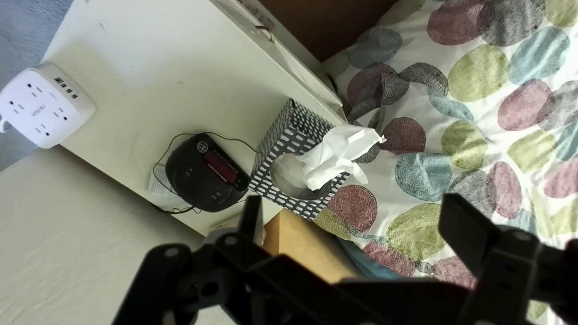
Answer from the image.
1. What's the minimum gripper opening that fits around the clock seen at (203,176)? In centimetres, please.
14
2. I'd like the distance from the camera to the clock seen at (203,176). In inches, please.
22
